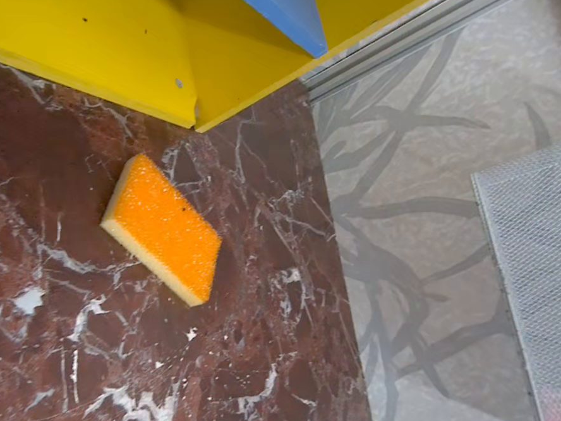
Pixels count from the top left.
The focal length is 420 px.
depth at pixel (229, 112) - 447 millimetres.
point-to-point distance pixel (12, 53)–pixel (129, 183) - 114 millimetres.
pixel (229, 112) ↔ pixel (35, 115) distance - 205 millimetres.
